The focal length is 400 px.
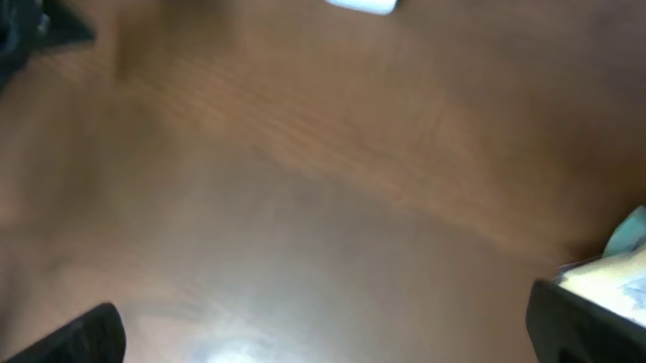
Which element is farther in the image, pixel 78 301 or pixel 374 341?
pixel 78 301

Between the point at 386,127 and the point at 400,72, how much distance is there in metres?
0.06

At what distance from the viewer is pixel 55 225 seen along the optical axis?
0.46 meters

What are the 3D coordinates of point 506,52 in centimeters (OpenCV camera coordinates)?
(19.2, -13.5, 41.7)

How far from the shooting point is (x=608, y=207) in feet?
1.23

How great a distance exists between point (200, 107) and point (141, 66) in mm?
101

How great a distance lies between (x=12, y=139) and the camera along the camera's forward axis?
0.49m

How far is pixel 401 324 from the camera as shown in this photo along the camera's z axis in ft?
1.26

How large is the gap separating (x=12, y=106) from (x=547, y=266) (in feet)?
2.15

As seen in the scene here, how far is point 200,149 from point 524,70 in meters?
0.36

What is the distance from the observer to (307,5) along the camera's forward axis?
1.516 feet

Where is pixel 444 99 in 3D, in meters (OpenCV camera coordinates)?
(0.127, -0.086, 0.418)

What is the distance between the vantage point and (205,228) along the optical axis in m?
0.43

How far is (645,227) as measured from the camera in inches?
14.34

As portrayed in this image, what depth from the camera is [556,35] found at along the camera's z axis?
1.354ft

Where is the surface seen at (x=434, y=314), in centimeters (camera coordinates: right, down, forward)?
(10.7, 12.8, 38.0)

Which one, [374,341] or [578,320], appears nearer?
[578,320]

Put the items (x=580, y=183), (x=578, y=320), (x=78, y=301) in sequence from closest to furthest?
(x=578, y=320) < (x=580, y=183) < (x=78, y=301)

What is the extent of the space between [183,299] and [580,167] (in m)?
0.42

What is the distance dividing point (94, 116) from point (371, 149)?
0.34 m

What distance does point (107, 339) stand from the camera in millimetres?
87

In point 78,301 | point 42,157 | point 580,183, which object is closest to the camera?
point 580,183
